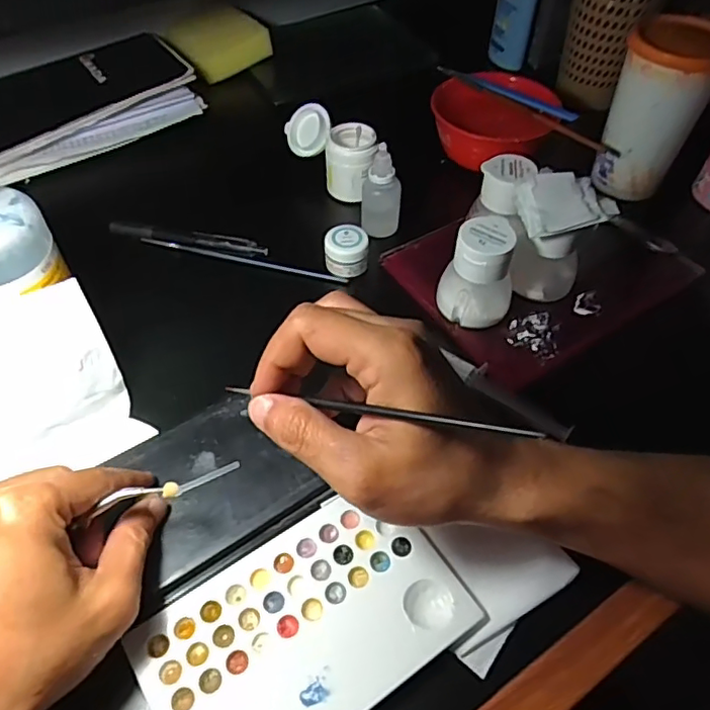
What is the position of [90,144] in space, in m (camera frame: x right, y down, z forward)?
(-0.236, -0.188, 0.527)

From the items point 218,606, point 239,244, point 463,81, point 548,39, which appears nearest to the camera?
point 218,606

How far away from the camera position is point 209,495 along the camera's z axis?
32.6 cm

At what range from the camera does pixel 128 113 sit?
536 millimetres

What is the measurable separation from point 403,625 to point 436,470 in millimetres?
93

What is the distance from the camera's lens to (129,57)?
1.876 ft

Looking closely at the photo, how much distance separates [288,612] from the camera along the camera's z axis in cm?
29.3

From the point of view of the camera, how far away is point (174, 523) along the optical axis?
316 mm

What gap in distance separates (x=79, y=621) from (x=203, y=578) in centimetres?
7.1

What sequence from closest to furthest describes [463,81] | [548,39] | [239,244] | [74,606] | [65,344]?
[74,606] → [65,344] → [239,244] → [463,81] → [548,39]

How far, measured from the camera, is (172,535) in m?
0.312

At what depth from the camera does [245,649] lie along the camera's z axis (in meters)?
0.282

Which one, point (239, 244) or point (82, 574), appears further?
point (239, 244)

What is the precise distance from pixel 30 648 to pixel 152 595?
0.241 ft

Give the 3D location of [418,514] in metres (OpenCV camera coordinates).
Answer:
(0.027, 0.068, 0.253)

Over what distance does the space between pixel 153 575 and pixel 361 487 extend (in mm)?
134

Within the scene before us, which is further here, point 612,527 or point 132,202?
point 132,202

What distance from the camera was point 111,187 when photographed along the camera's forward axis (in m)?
0.552

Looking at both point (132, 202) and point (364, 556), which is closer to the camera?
point (364, 556)

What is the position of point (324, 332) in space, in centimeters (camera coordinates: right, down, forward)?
(-1.3, -1.0, 25.1)

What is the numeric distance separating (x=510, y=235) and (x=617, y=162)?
184mm

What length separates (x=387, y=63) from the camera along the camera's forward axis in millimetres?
668

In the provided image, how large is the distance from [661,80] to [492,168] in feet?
0.449
